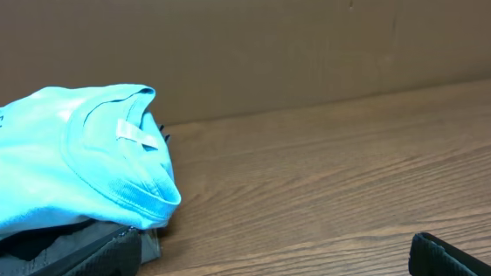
My fingers vs the cloth @ (x=86, y=166): how far apart, left to right? Answer in metres. Return JSON. Count right as positive.
Answer: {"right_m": -0.175}
I want to know how far the cloth @ (x=86, y=166) is from the camera. Answer in metres. Return JSON.
Answer: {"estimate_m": 0.257}
